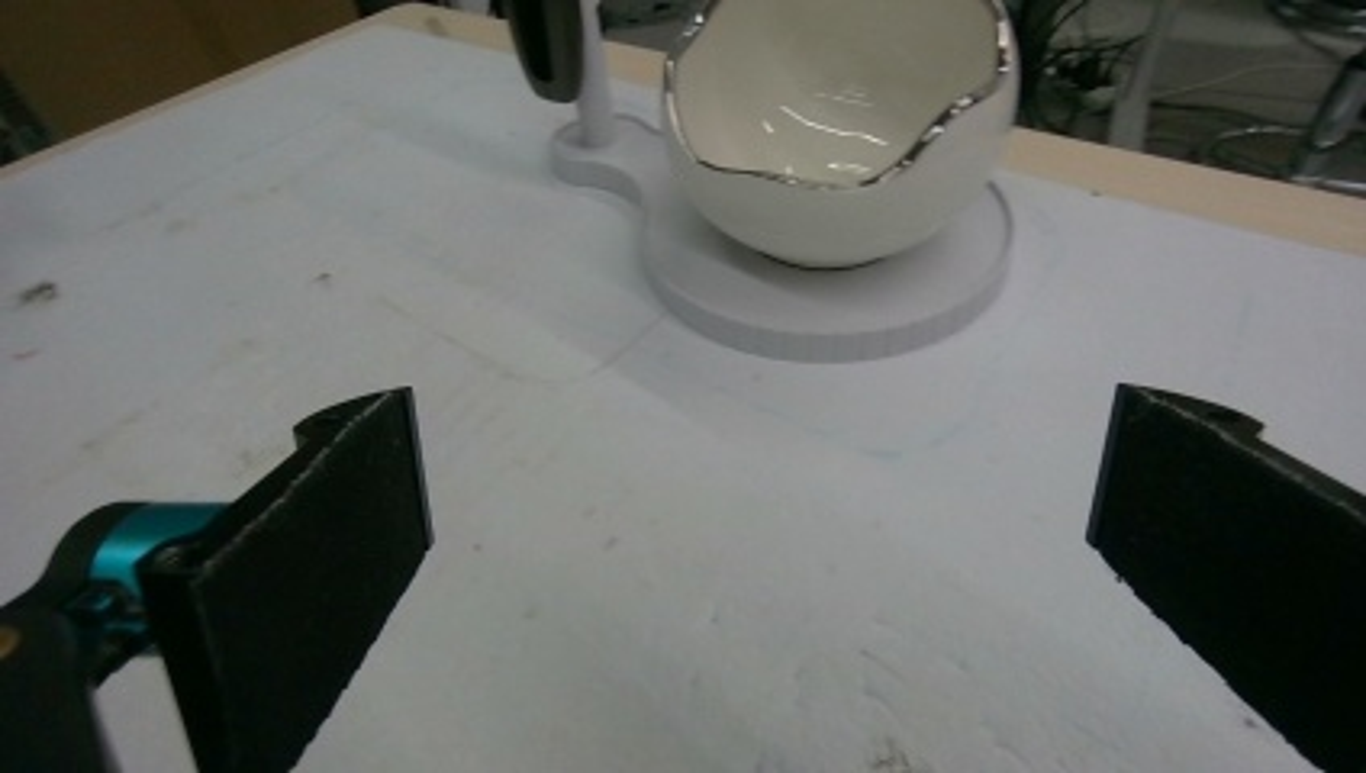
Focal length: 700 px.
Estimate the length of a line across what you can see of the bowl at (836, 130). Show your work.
Actual size ~ 12.1 cm
Edge pixels: (668, 133), (1006, 133)
Size in the image = 1006 - 668 = 338 px
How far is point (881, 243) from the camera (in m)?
0.26
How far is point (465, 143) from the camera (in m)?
0.44
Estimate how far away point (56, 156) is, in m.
0.49
